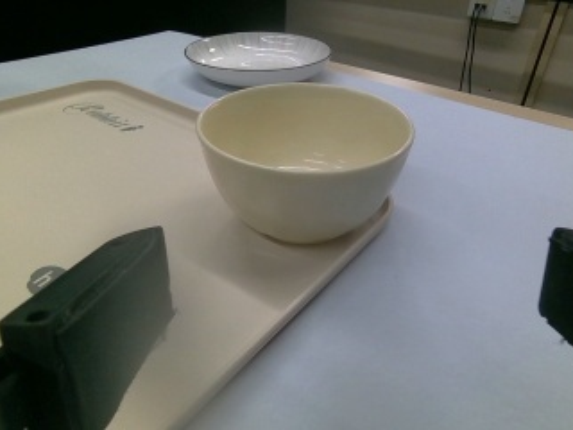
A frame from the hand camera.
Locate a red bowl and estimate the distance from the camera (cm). I don't see any red bowl in this image.
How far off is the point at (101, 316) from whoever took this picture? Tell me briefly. The point at (101, 316) sits about 6.5 centimeters away.
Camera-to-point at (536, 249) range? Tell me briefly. About 22.5 centimeters from the camera.
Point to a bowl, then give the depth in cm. (303, 156), 29.2 centimeters
